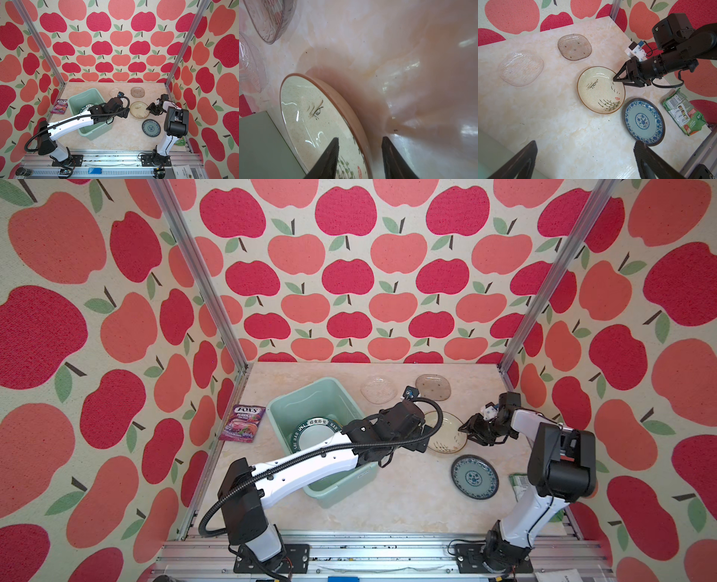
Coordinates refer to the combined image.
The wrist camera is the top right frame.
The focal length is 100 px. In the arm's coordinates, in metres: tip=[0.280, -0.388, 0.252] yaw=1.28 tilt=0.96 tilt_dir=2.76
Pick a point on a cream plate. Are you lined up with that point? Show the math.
Cream plate: at (599, 90)
Spot straight below the gripper: (575, 145)
Gap right in the picture ≈ 0.089 m
Gap up in the picture ≈ 0.178 m
Picture right, in the arm's axes = (cos(yaw), sin(yaw)) = (cos(1.28), sin(1.28)) = (0.287, 0.958)
Picture up, in the arm's axes = (-sin(yaw), cos(yaw)) = (-0.958, 0.287)
Move = gap right * picture right + gap up * picture up = 0.089 * (0.287, 0.958) + 0.178 * (-0.958, 0.287) = (-0.145, 0.136) m
Target = tip + move = (0.280, -0.388) + (-0.145, 0.136) = (0.135, -0.252) m
Length of the move = sqrt((-0.145)^2 + 0.136^2) = 0.199 m
Lined up (within 0.02 m)? 0.199 >= 0.02, so no
